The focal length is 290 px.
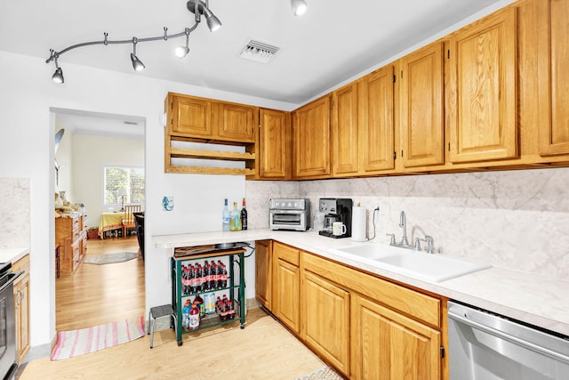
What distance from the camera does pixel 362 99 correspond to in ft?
7.73

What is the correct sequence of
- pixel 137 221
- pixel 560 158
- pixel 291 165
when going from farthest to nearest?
pixel 137 221
pixel 291 165
pixel 560 158

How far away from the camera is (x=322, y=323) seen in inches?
88.0

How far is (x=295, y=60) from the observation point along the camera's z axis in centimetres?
251

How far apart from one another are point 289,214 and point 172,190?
1.24 m

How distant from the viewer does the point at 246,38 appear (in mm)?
2150

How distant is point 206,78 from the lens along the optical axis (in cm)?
289

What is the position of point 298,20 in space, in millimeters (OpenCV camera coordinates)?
(93, -1138, 1938)

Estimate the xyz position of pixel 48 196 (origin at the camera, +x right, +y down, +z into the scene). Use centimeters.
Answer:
(-200, 5, 244)

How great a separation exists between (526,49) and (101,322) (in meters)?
4.00

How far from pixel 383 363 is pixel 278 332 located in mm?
1303

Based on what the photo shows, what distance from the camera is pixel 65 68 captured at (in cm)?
251

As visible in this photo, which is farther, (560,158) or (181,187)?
(181,187)

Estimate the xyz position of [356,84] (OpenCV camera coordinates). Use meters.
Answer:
(0.60, -0.89, 2.43)

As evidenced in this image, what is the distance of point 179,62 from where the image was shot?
254cm

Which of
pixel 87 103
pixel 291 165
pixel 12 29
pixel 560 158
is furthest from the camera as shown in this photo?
pixel 291 165

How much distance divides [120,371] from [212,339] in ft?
2.46

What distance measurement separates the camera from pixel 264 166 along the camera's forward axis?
318 cm

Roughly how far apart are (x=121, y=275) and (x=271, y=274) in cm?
289

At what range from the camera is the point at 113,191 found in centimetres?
799

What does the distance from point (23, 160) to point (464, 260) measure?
3.39 meters

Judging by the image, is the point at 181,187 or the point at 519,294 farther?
the point at 181,187
